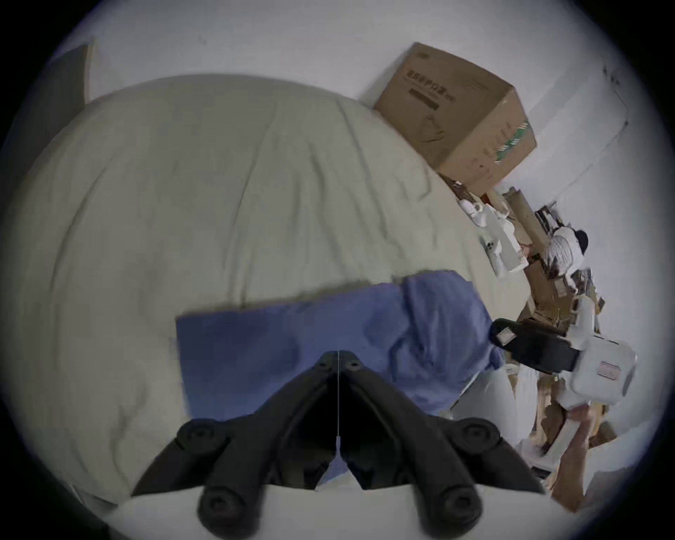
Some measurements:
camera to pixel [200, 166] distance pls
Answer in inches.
Roughly 8.3 inches.
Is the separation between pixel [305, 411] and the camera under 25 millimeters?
No.
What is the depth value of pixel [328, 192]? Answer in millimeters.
Roughly 286 millimeters.
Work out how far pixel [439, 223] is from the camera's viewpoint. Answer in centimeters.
Roughly 41.2 centimeters.
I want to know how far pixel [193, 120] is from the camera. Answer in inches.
Roughly 9.8 inches.
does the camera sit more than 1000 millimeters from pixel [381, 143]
No.
